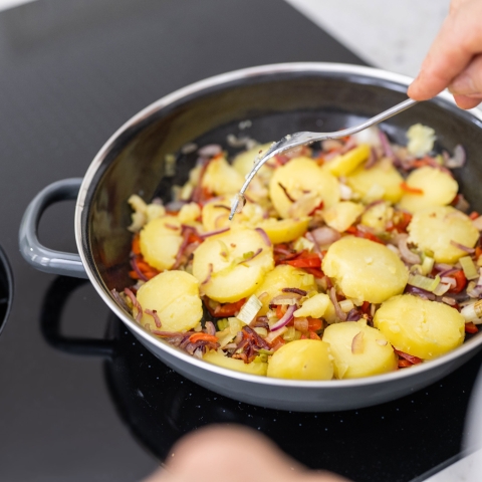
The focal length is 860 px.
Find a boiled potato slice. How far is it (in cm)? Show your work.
Position in the image: (420, 325)
Edge pixels: (375, 314), (463, 336)
Apparent size = sqrt((463 - 375)**2 + (336 - 314)**2) = 91 px
Physical size ~ 5.2 cm
Distance from the camera = focal length * physical size / apparent size = 860 * 5.2 / 91 = 49.1 cm
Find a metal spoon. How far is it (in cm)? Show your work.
Position in the image: (307, 141)
Edge pixels: (231, 205), (410, 98)
Apparent size = sqrt((410 - 231)**2 + (205 - 98)**2) = 209 px
Physical size ~ 12.7 cm
Distance from the camera = focal length * physical size / apparent size = 860 * 12.7 / 209 = 52.3 cm
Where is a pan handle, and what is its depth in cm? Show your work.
Position in the image: (31, 229)
Edge pixels: (49, 185), (49, 272)
Apparent size = 272 - 185 = 87 px
Physical size ~ 5.3 cm
Distance from the camera = focal length * physical size / apparent size = 860 * 5.3 / 87 = 52.4 cm
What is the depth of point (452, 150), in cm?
60.0
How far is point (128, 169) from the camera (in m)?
0.582
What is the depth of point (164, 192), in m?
0.622
